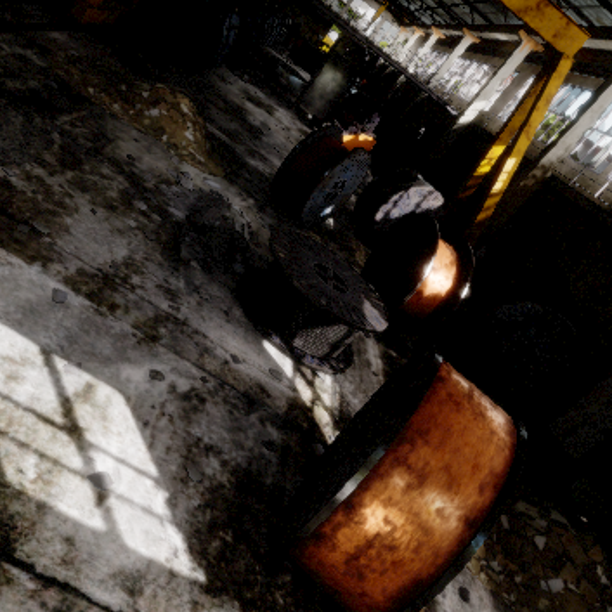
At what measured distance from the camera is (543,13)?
13281 mm

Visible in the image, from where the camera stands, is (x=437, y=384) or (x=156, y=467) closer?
(x=437, y=384)

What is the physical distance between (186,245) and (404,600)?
547cm

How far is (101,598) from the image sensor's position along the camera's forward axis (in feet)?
12.0

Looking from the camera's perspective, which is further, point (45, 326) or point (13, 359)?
point (45, 326)

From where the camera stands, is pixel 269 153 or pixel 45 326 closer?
pixel 45 326

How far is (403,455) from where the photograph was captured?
386 centimetres

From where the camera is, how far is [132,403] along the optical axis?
5038 millimetres

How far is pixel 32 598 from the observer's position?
3.40 meters

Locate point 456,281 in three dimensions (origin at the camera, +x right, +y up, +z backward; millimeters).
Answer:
(2581, 463, -9649)

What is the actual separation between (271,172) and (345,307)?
7.11 metres

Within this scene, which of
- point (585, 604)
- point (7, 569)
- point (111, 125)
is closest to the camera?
point (7, 569)

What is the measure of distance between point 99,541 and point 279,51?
129 feet

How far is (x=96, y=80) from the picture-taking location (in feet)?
33.8

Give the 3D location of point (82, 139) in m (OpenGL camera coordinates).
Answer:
(-3.49, 2.61, -8.35)

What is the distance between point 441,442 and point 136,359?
3.06m

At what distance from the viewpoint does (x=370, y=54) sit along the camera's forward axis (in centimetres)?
6028

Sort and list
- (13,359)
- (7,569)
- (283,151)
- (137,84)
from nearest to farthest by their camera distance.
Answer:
(7,569)
(13,359)
(137,84)
(283,151)

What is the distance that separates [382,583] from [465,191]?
46.3 feet

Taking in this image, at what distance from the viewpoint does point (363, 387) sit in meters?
8.06

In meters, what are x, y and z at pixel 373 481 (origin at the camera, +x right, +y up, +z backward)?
(0.44, -1.15, -3.82)

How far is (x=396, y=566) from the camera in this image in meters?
3.84

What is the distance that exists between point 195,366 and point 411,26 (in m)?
53.5
